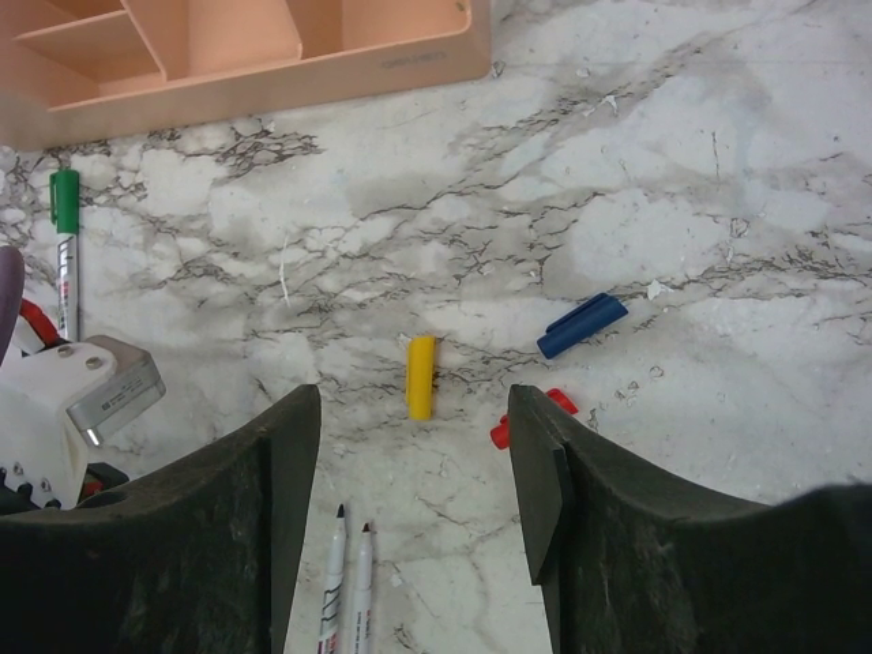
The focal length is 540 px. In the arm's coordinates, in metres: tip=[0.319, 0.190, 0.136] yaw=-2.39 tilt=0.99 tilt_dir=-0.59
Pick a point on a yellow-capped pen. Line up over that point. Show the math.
Yellow-capped pen: pixel (423, 348)
Spot straight below the gripper: (500, 383)
Error right in the image ≈ -0.036 m
Error up in the image ≈ 0.017 m
Image right, in the arm's axes = (cos(yaw), sin(yaw)) = (cos(-2.39), sin(-2.39)) = (-0.731, -0.683)
Image up, in the arm's axes = (-sin(yaw), cos(yaw)) = (0.683, -0.731)
Move = error right × image right + error up × image up = -0.036 × (-0.731, -0.683) + 0.017 × (0.683, -0.731) = (0.038, 0.012) m
Target = tip + move = (0.319, 0.190) + (0.038, 0.012) = (0.357, 0.202) m
Distance to move = √(0.038² + 0.012²) = 0.040 m
Lined up to begin with (within 0.02 m)? 0.040 ≥ 0.02, so no
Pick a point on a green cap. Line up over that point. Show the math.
Green cap: pixel (64, 180)
Spot straight below the gripper: (500, 383)
Error right in the image ≈ -0.273 m
Error up in the image ≈ 0.127 m
Image right, in the arm's axes = (cos(yaw), sin(yaw)) = (cos(-2.39), sin(-2.39)) = (-0.731, -0.683)
Image up, in the arm's axes = (-sin(yaw), cos(yaw)) = (0.683, -0.731)
Move = error right × image right + error up × image up = -0.273 × (-0.731, -0.683) + 0.127 × (0.683, -0.731) = (0.286, 0.094) m
Target = tip + move = (0.319, 0.190) + (0.286, 0.094) = (0.605, 0.284) m
Distance to move = √(0.286² + 0.094²) = 0.301 m
Lined up to begin with (within 0.02 m)? 0.301 ≥ 0.02, so no
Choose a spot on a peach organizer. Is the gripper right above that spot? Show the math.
Peach organizer: pixel (91, 68)
Spot straight below the gripper: (500, 383)
Error right in the image ≈ -0.227 m
Error up in the image ≈ 0.181 m
Image right, in the arm's axes = (cos(yaw), sin(yaw)) = (cos(-2.39), sin(-2.39)) = (-0.731, -0.683)
Image up, in the arm's axes = (-sin(yaw), cos(yaw)) = (0.683, -0.731)
Move = error right × image right + error up × image up = -0.227 × (-0.731, -0.683) + 0.181 × (0.683, -0.731) = (0.290, 0.023) m
Target = tip + move = (0.319, 0.190) + (0.290, 0.023) = (0.609, 0.213) m
Distance to move = √(0.290² + 0.023²) = 0.291 m
Lined up (within 0.02 m)? 0.291 ≥ 0.02, so no
